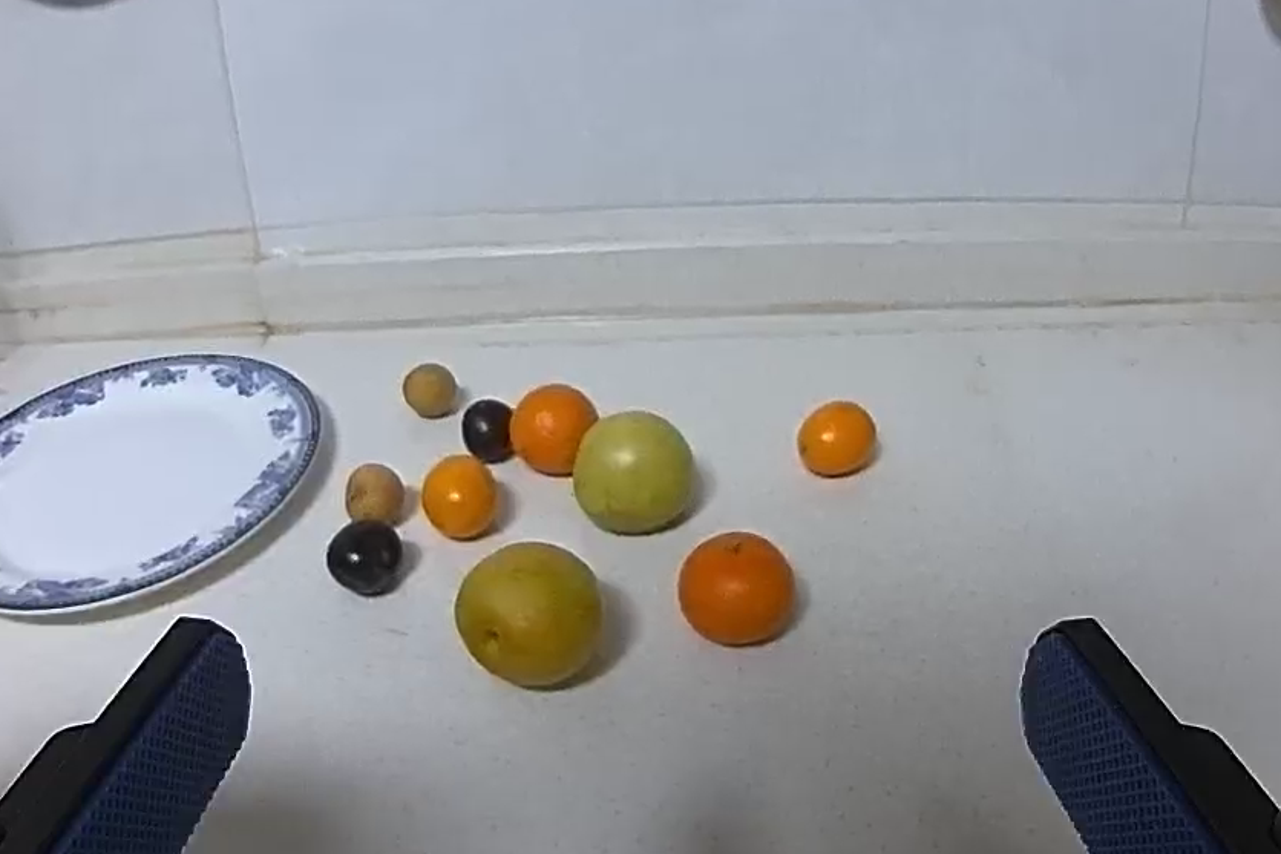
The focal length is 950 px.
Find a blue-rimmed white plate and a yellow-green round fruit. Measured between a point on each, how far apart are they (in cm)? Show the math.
Blue-rimmed white plate: pixel (9, 578), depth ≈ 33.7 cm
Yellow-green round fruit: pixel (530, 612), depth ≈ 28.7 cm
Offset across the image ≈ 24.0 cm
Depth offset = 33.7 - 28.7 = 5.0 cm
Total distance = √(offset across the image² + depth offset²) = √(24.0² + 5.0²) = 24.5 cm
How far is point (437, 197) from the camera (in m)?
0.536
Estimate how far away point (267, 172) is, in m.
0.530
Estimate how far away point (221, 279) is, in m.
0.549
